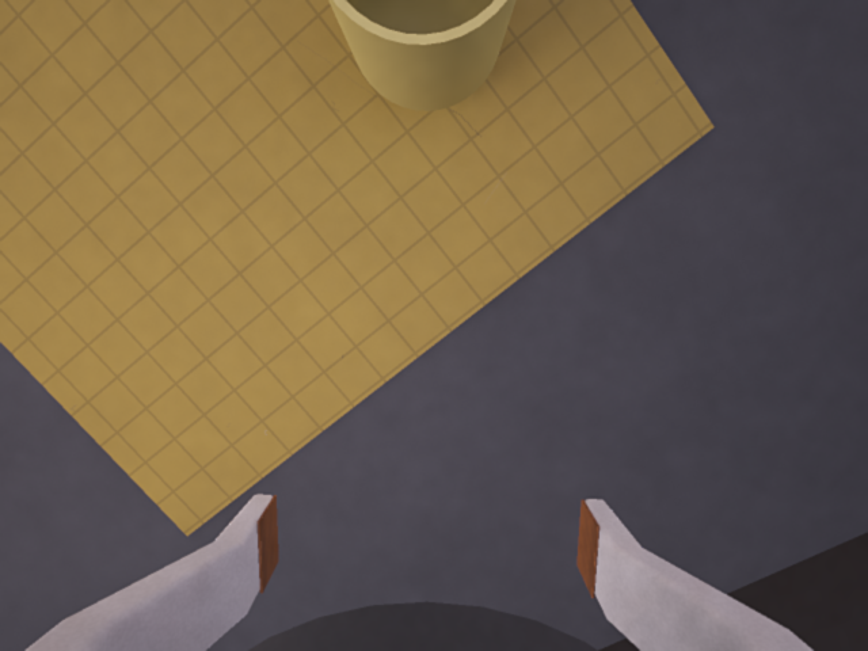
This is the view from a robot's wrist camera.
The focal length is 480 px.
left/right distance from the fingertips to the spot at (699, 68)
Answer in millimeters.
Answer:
131 mm to the right
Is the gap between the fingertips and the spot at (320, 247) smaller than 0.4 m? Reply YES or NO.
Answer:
YES
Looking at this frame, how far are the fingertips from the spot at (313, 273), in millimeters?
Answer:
Approx. 151 mm
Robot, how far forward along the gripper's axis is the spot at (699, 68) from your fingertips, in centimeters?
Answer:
Approx. 11.8 cm
